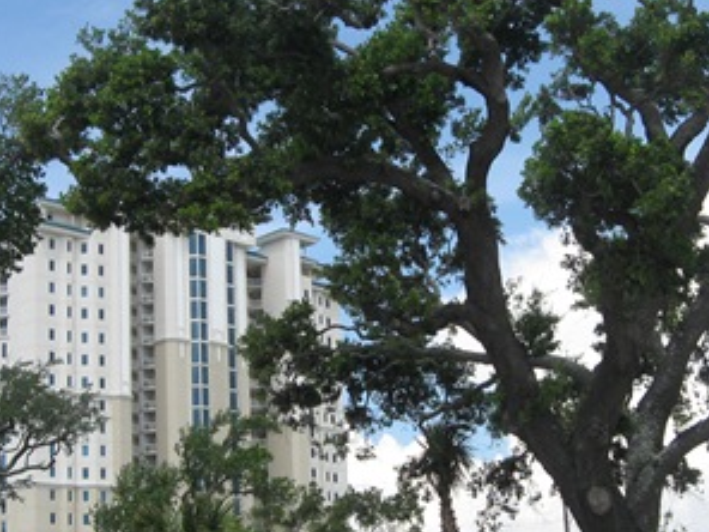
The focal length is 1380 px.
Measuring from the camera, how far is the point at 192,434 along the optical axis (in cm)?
6583

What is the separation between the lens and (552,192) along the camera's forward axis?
19.9m

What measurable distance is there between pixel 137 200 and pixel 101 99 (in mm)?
1776

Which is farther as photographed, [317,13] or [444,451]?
[444,451]

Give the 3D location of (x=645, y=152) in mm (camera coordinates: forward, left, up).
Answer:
(19360, -4098, 1601)

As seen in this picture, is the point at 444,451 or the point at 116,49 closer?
the point at 116,49

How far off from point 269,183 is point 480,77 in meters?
4.40

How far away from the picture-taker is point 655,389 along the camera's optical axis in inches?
887

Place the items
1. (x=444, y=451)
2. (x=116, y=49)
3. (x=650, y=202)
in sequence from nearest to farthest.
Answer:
(x=650, y=202) < (x=116, y=49) < (x=444, y=451)

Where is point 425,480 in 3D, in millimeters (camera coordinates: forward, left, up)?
(28484, -1470, -4455)

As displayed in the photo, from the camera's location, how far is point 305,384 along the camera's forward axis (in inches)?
1010

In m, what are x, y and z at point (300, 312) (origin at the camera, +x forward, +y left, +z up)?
(24.82, 0.97, -0.84)

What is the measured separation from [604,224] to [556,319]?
679 cm

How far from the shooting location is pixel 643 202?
19164 millimetres

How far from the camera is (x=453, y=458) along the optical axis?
2761cm

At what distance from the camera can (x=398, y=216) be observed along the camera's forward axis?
24.7 m

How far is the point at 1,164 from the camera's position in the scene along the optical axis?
30979mm

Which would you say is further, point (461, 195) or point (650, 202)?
point (461, 195)

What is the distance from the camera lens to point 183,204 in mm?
21214

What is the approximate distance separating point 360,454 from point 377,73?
9.21 metres

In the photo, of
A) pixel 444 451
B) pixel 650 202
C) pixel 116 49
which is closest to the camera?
pixel 650 202

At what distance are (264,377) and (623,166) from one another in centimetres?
881

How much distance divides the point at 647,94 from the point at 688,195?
2.63 m
